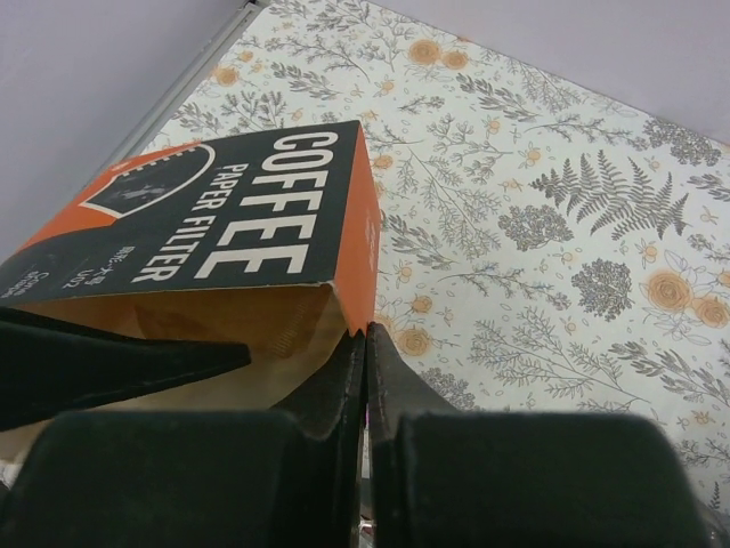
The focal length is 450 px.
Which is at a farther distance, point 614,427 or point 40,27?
point 40,27

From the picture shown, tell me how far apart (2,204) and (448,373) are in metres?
0.558

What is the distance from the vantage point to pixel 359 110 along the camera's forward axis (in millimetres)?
539

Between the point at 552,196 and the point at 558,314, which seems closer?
the point at 558,314

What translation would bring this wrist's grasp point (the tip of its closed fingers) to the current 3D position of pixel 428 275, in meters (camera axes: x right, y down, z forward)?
(0.063, -0.023, 0.315)

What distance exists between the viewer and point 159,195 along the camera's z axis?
165mm

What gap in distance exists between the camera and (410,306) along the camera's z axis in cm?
45.7

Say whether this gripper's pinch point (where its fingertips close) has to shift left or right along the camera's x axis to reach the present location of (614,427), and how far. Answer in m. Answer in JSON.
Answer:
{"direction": "right", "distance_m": 0.020}

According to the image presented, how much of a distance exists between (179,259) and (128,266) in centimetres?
1.5

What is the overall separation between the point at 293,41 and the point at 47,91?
29.9 centimetres

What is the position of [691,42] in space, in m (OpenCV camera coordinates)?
(0.296, -0.217, 0.406)

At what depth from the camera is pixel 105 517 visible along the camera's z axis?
0.029m

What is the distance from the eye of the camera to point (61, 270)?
0.426 feet

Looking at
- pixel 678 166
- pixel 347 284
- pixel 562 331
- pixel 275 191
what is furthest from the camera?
pixel 678 166

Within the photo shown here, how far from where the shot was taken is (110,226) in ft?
0.491

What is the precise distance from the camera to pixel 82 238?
0.146 meters

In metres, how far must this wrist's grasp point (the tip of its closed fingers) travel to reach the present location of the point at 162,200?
0.088

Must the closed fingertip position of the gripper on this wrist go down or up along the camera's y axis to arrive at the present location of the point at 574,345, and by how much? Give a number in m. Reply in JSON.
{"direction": "down", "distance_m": 0.044}

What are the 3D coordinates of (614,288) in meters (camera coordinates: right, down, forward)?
(0.241, 0.009, 0.437)

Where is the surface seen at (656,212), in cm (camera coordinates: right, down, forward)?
(29.5, -6.8, 45.5)

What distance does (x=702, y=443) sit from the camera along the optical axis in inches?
15.23

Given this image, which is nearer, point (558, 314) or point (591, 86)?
point (558, 314)

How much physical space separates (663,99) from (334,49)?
386 millimetres

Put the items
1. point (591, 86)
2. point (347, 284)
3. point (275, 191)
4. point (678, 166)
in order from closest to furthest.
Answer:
point (347, 284)
point (275, 191)
point (678, 166)
point (591, 86)

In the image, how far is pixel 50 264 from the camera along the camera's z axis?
0.135m

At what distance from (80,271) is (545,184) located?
1.499ft

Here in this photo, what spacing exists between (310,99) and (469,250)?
27.5 cm
